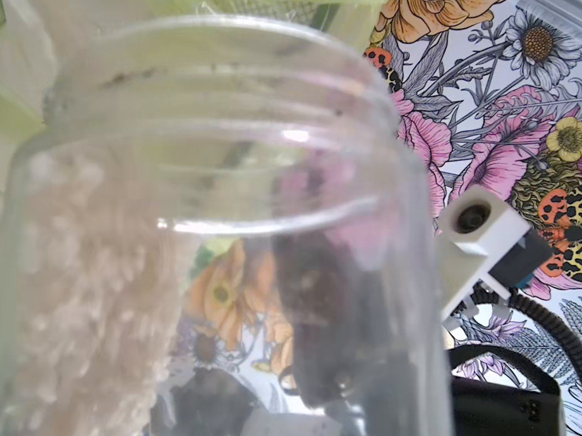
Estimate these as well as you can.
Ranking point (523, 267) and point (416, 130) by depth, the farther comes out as point (416, 130).
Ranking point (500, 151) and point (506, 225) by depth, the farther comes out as point (500, 151).
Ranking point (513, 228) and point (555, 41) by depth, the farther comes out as point (555, 41).
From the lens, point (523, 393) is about 10 inches away.
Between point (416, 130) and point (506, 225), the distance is 22 inches.
